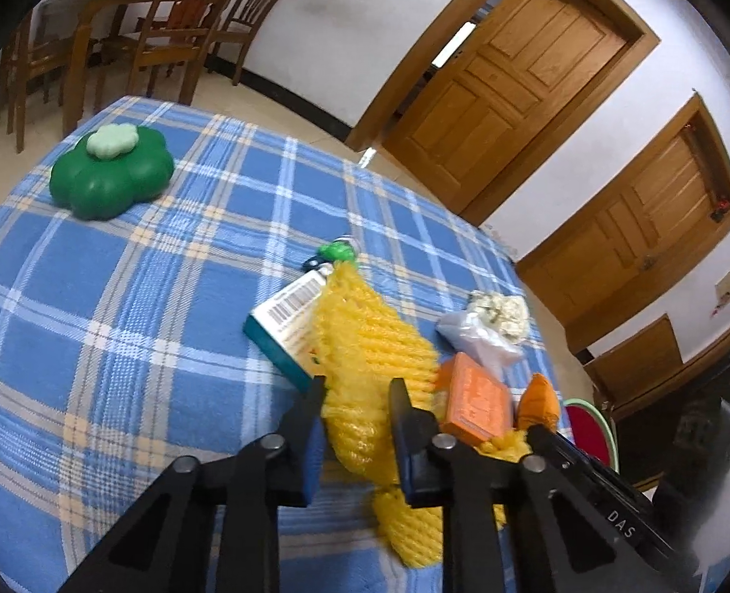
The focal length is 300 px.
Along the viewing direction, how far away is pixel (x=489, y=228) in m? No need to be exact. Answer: 1.7m
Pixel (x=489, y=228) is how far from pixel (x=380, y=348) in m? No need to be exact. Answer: 1.8m
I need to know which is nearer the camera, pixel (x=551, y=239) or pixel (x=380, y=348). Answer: pixel (x=380, y=348)
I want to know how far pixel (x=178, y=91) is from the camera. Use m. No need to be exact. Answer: 1.2m
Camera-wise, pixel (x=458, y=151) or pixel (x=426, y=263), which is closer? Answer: pixel (x=426, y=263)
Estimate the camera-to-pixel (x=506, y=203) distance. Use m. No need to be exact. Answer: 1.6m
